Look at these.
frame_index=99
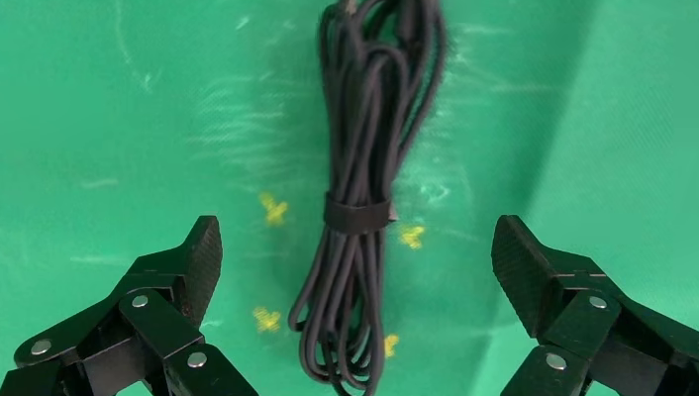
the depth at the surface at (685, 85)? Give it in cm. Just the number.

17.2

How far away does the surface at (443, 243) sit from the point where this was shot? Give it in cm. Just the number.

19.9

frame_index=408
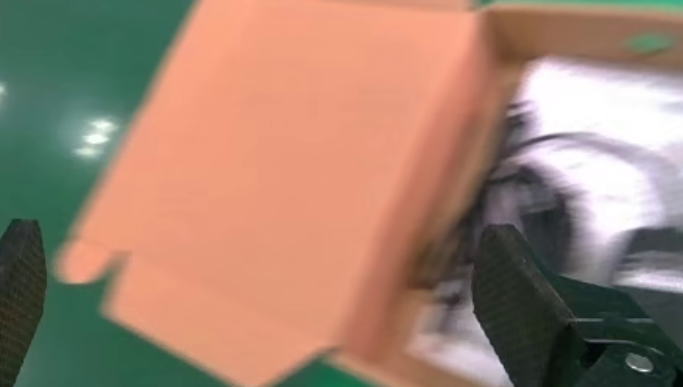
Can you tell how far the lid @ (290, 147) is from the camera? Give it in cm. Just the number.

47.0

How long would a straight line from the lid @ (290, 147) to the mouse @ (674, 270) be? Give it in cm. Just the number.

23.4

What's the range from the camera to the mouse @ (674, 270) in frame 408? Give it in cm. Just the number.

36.7

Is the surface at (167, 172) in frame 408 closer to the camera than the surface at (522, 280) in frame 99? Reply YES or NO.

NO

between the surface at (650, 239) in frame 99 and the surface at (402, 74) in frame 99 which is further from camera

surface at (650, 239) in frame 99

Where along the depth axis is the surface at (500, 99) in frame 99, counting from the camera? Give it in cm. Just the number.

17.8

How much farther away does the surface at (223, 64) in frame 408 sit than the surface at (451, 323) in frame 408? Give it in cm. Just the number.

11.5

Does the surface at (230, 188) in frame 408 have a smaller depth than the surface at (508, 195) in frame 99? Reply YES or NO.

NO

